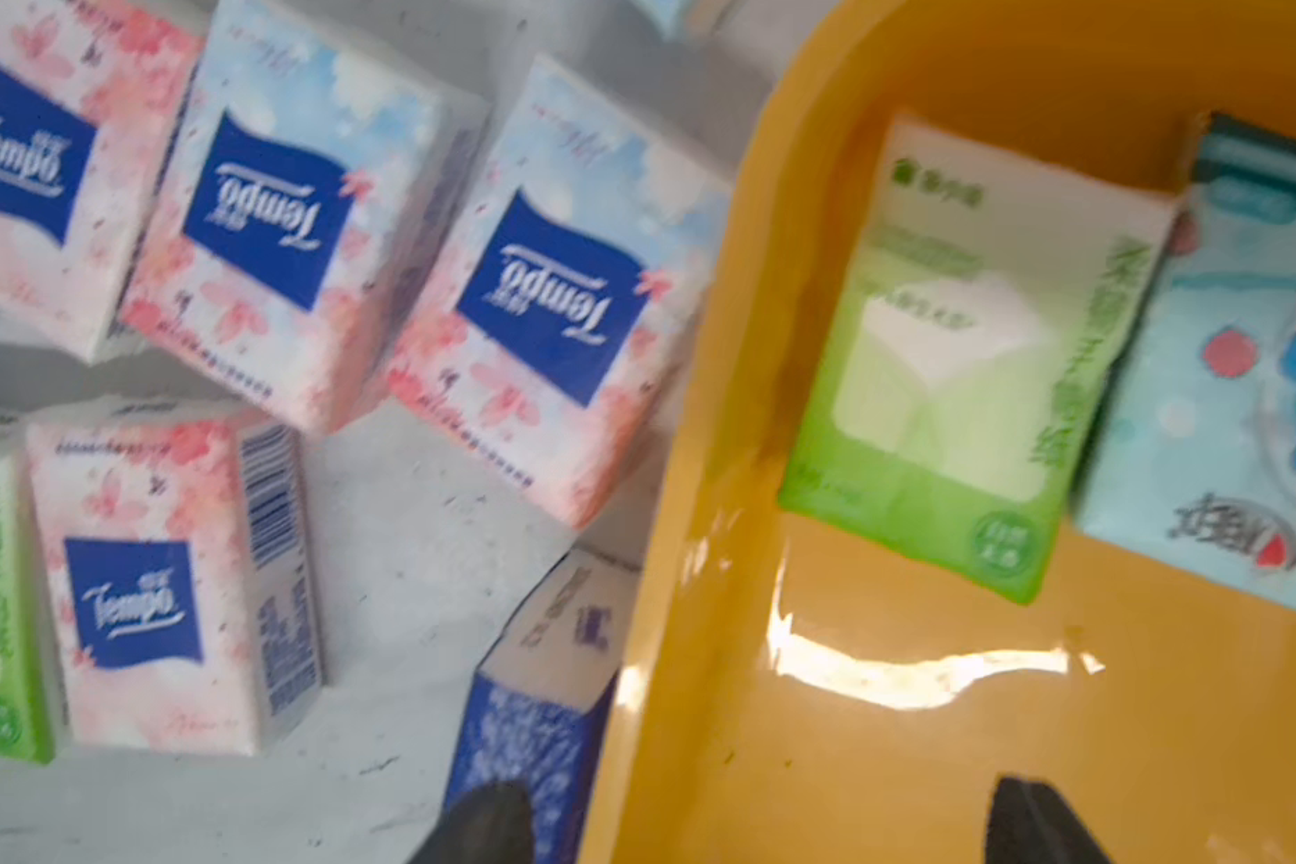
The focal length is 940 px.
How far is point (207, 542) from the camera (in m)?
0.203
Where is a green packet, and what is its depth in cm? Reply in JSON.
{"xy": [1003, 259], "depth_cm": 15.9}
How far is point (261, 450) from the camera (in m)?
0.212
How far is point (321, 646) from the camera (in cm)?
23.3
